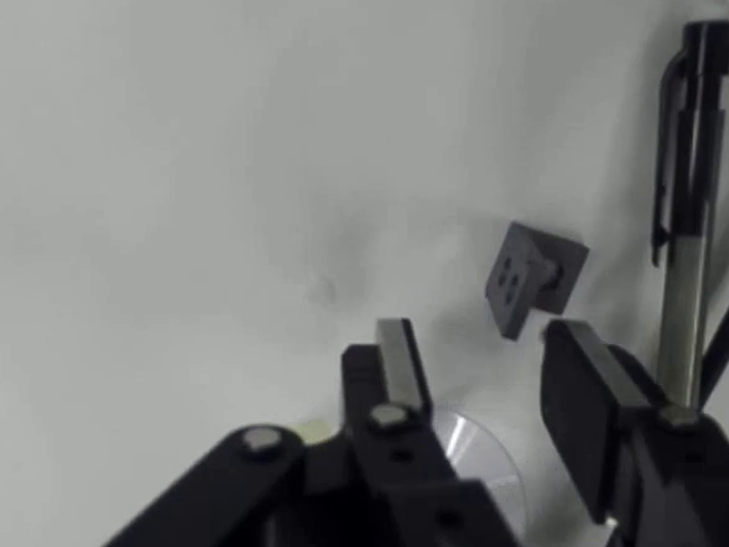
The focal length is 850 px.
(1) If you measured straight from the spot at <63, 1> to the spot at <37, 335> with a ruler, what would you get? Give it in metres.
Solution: Approximately 0.072 meters
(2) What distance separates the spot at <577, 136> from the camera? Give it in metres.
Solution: Approximately 0.169 meters
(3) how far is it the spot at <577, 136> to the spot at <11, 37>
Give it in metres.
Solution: Approximately 0.113 meters
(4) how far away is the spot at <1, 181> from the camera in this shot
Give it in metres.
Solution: Approximately 0.173 meters
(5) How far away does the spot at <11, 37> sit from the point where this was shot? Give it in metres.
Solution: Approximately 0.164 meters
